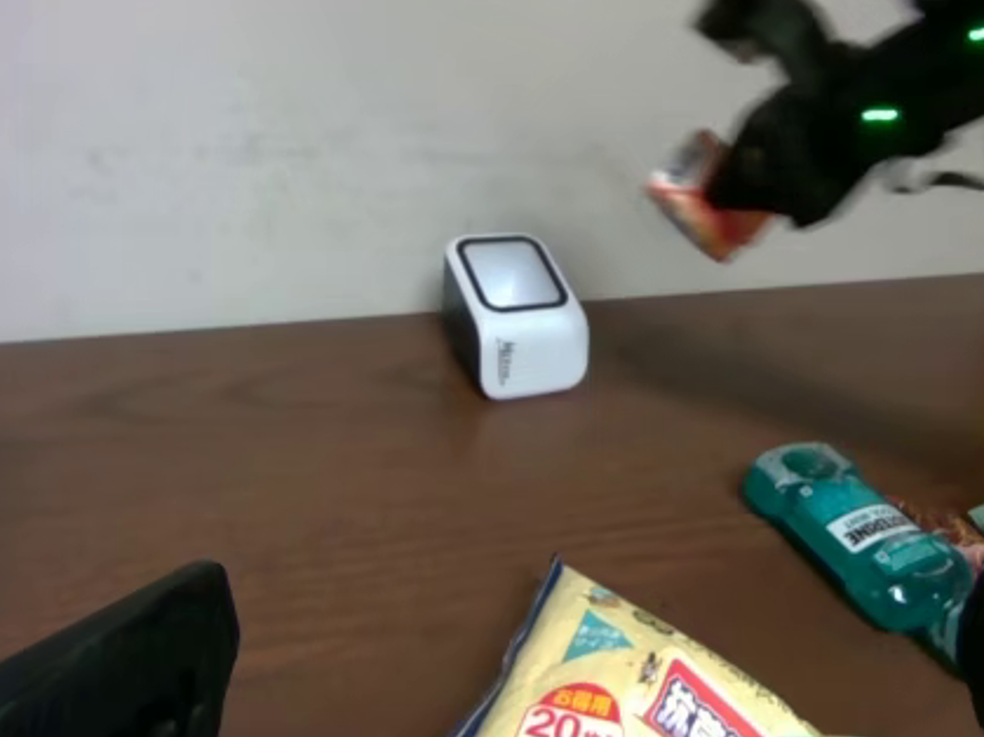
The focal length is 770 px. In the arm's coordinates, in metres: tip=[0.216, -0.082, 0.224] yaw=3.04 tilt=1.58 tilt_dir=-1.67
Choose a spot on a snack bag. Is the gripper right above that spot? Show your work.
Snack bag: pixel (611, 688)
Spot straight below the gripper: below the picture
Offset right in the picture ≈ 0.033 m
Offset up in the picture ≈ 0.134 m
Picture right, in the arm's axes = (cos(yaw), sin(yaw)) = (cos(3.04), sin(3.04)) = (-0.995, 0.101)
Picture up, in the arm's axes = (-sin(yaw), cos(yaw)) = (-0.101, -0.995)
Move = offset right × picture right + offset up × picture up = 0.033 × (-0.995, 0.101) + 0.134 × (-0.101, -0.995) = (-0.046, -0.130) m
Goal = tip + move = (0.216, -0.082) + (-0.046, -0.130) = (0.170, -0.212) m
Distance to move = √((-0.046)² + (-0.130)²) = 0.138 m
Lined up (within 0.02 m)? 0.138 ≥ 0.02, so no
